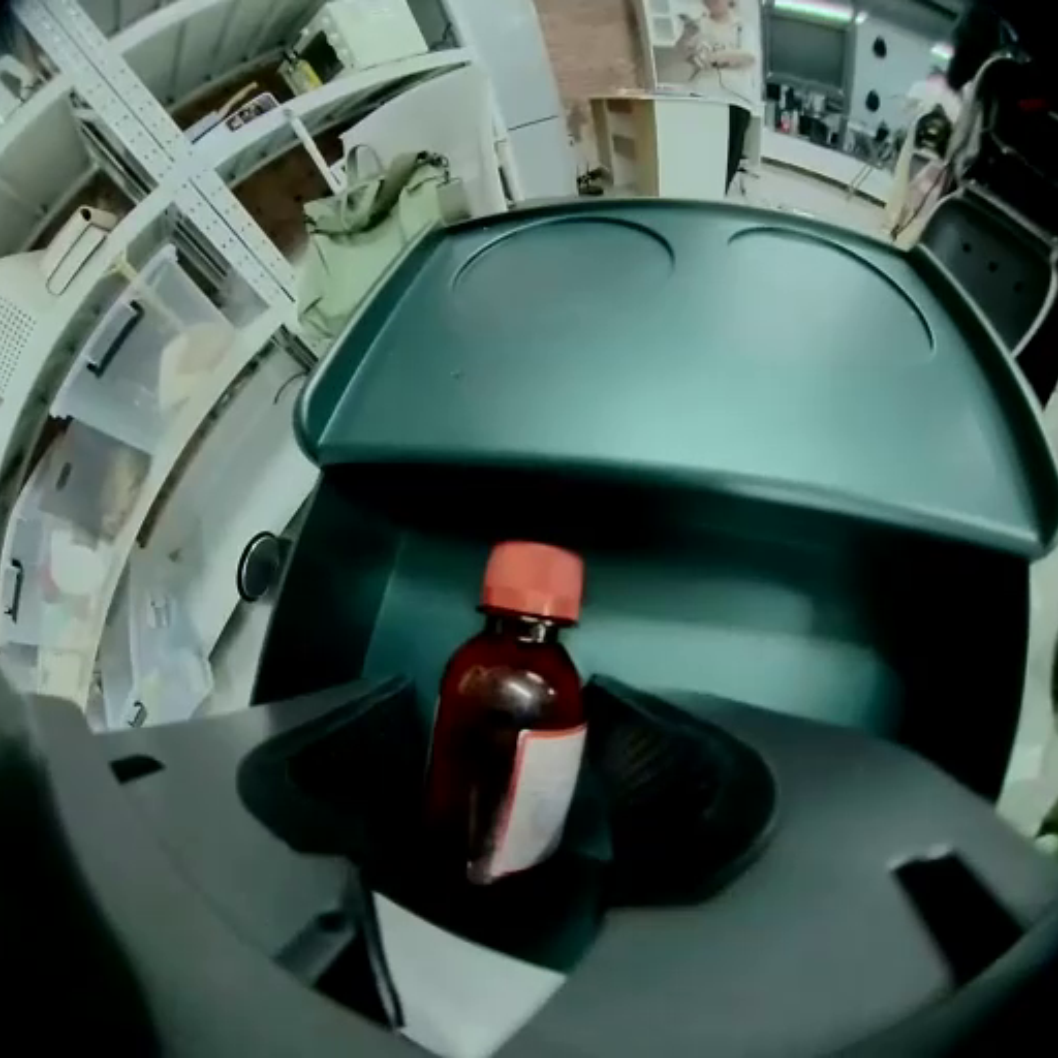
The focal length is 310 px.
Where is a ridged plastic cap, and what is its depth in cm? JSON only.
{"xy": [530, 579], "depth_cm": 8.8}
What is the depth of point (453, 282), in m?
0.105
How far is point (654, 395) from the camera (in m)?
0.066
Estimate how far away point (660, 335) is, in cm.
7.1
